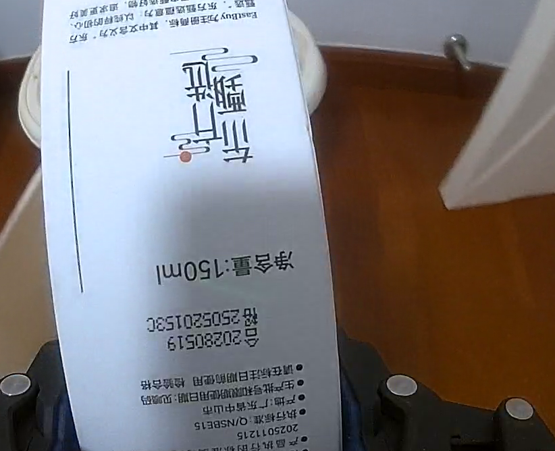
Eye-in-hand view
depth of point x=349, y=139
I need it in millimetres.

Roughly 668 mm

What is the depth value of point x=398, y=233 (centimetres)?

Roughly 58.7 cm

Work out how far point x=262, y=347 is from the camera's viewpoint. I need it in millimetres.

Roughly 80 mm

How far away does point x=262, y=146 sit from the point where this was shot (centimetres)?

Roughly 8.2 cm

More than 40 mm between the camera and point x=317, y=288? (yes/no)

Yes

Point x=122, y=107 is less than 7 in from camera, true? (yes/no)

Yes

